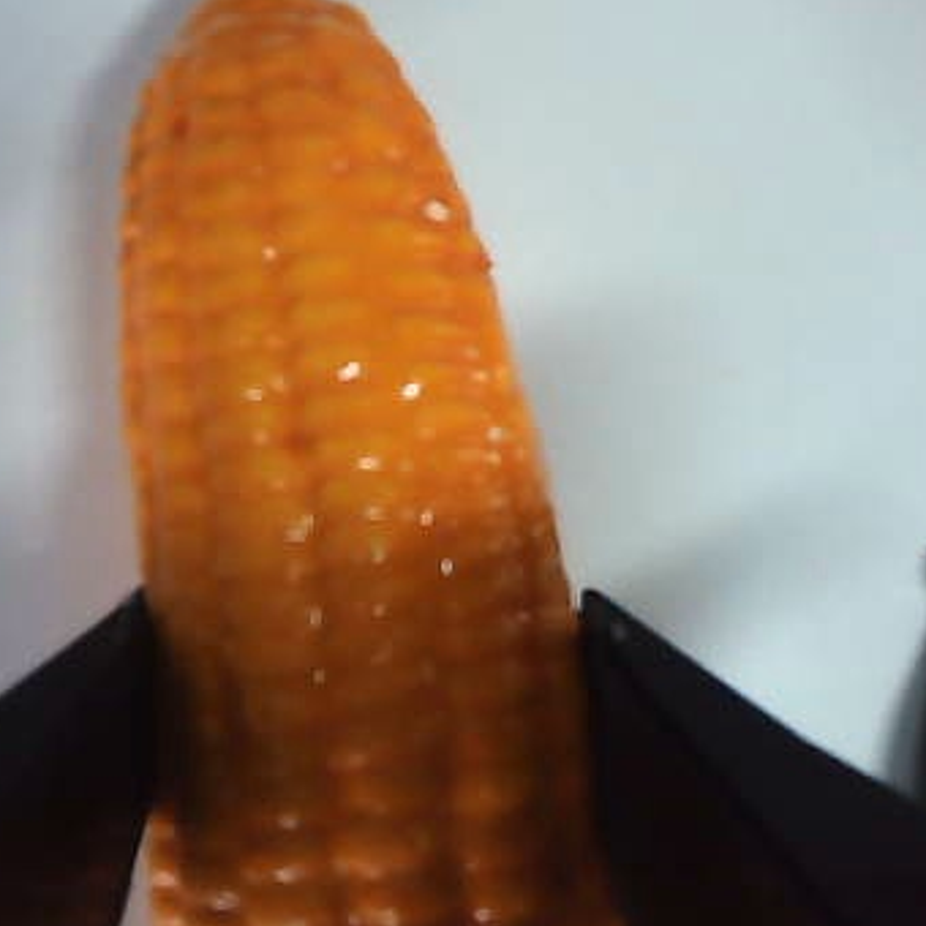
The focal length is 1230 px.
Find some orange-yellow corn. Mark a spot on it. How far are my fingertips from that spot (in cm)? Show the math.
Where the fingertips would meet: pixel (368, 635), depth ~ 13.3 cm
Orange-yellow corn: pixel (377, 845), depth ~ 10.7 cm
Ahead = object depth - fingertip depth = 10.7 - 13.3 = -2.6 cm
Right of the fingertips ~ 0.1 cm
Down from the fingertips ~ 1.3 cm
Total distance = sqrt(ahead**2 + right**2 + down**2) = sqrt((-2.6)**2 + 0.1**2 + 1.3**2) = 2.9 cm
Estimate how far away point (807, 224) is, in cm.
18.2
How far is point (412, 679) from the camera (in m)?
0.11
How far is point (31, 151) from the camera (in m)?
0.16
